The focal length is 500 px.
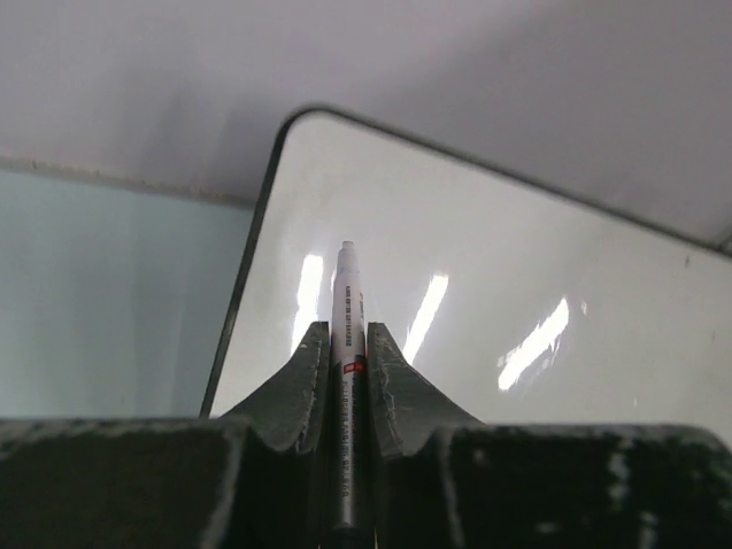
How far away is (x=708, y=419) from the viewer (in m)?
0.360

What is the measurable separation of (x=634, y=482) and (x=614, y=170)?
0.694 m

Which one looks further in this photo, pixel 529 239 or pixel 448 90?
pixel 448 90

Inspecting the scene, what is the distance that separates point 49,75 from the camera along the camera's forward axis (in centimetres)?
42.1

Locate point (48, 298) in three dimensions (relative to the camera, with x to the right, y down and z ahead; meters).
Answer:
(-0.257, 0.019, 0.394)

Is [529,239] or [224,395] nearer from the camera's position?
[224,395]

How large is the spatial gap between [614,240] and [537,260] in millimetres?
58

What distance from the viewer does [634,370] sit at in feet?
1.130

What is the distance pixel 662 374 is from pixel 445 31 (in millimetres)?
340

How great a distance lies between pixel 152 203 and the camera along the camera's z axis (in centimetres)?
49.6

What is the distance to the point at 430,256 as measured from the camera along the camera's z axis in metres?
0.311

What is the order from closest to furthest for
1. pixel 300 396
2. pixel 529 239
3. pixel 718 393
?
pixel 300 396, pixel 529 239, pixel 718 393

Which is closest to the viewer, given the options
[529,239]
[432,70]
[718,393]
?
[529,239]

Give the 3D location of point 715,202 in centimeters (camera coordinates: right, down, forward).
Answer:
(51.4, -10.6, 73.0)

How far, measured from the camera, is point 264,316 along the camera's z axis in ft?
0.970

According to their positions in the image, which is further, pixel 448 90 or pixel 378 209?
pixel 448 90

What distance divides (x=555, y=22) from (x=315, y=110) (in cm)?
30.2

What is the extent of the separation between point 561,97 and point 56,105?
50.1cm

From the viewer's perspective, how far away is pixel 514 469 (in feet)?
0.109

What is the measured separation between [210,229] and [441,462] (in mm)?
504

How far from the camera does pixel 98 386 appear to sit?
0.367 meters

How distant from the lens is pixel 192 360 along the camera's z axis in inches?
16.12

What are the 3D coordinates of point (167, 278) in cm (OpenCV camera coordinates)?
(-18.2, 0.4, 44.9)
